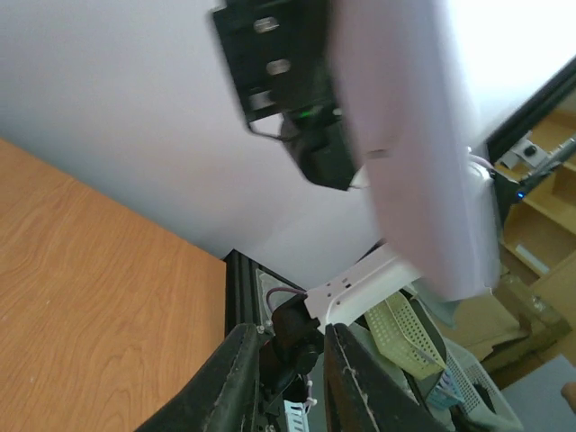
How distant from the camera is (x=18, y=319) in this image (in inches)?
14.87

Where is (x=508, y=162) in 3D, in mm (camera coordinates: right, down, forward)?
(487, -119, 759)

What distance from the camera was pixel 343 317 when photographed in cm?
48.5

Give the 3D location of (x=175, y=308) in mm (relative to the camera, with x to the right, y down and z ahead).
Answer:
(-171, 143, 550)

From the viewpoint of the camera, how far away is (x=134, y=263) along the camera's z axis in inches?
22.18

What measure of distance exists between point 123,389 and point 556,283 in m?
3.57

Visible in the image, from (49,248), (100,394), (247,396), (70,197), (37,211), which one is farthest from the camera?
(70,197)

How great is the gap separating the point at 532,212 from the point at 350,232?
340.4 cm

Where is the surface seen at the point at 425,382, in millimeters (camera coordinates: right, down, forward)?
(396, 469, 986)

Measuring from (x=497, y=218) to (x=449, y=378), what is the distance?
95.2cm

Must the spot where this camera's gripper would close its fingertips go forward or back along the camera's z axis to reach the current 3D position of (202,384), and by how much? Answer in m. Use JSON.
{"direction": "back", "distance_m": 0.033}

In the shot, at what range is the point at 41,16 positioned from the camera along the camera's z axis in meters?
0.54

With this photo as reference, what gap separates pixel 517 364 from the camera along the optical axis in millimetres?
2874

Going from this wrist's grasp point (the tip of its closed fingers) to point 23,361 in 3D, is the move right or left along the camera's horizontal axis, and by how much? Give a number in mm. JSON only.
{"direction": "left", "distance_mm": 265}

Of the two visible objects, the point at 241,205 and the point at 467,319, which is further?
the point at 467,319

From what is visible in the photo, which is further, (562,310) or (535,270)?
(535,270)

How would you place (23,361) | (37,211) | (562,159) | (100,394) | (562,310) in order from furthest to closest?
(562,310), (562,159), (37,211), (100,394), (23,361)

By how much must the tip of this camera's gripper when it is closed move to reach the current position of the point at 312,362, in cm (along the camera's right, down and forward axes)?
(3.8, 17.3, 40.8)

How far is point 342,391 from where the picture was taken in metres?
0.07

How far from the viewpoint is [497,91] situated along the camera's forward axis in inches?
27.43

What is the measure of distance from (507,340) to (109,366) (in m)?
3.24

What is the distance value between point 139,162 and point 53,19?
256mm

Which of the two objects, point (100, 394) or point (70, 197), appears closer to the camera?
point (100, 394)

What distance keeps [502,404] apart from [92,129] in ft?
5.48

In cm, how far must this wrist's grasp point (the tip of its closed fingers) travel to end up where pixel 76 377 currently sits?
38.4

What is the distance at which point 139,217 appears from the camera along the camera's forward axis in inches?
26.18

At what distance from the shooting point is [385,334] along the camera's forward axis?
90.2 centimetres
